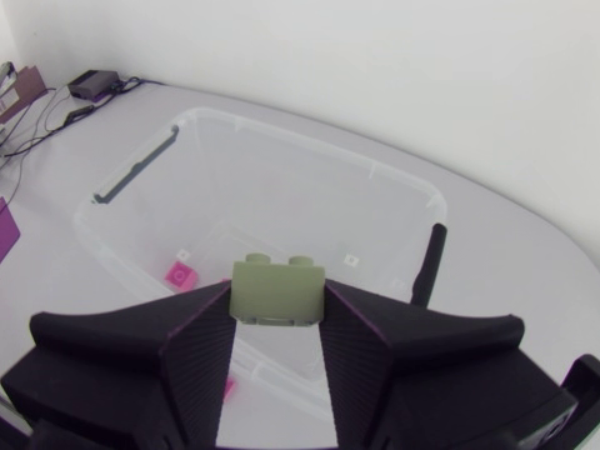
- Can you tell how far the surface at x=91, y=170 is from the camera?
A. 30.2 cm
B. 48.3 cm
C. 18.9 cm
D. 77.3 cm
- B
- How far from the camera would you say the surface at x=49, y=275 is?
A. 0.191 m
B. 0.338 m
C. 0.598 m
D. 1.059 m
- B
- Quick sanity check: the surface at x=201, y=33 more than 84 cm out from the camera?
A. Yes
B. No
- B
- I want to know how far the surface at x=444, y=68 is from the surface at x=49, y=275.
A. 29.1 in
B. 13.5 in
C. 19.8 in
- A
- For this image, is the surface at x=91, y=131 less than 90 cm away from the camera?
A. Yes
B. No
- A
